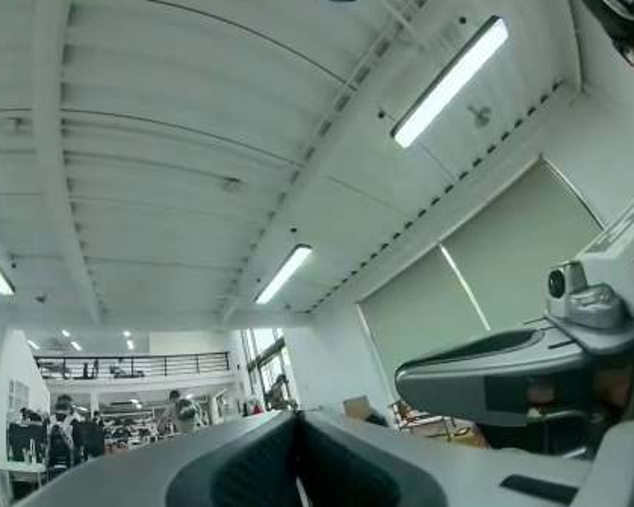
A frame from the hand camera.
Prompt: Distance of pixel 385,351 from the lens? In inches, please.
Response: 138.9 in

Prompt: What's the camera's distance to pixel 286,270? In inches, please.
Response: 102.4 in

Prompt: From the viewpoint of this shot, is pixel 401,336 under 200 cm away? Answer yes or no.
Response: no

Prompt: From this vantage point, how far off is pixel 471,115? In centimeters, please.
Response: 212.6 cm

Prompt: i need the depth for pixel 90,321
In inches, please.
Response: 92.7 in

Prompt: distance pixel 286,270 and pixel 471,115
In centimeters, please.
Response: 265.6 cm

